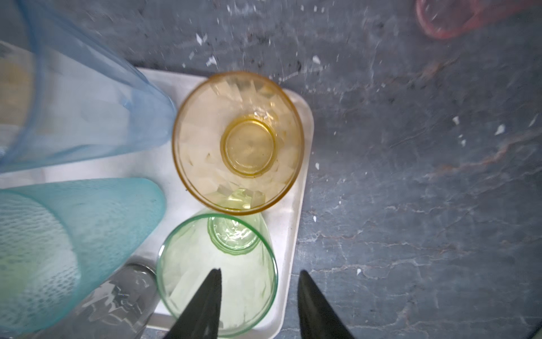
Query: Of the two upright gridlines in a rule-of-thirds overlay, which one, left or right, is more distant from the pale blue tumbler at 74,227?
Result: Right.
Query: After spinning the image half a turn, is the tray at 149,164 on the left-hand side?
Result: No.
Query: For the part of the tray at 149,164 to be kept by the crop, which half of the frame should be trimmed off, left or right?
Result: Right.
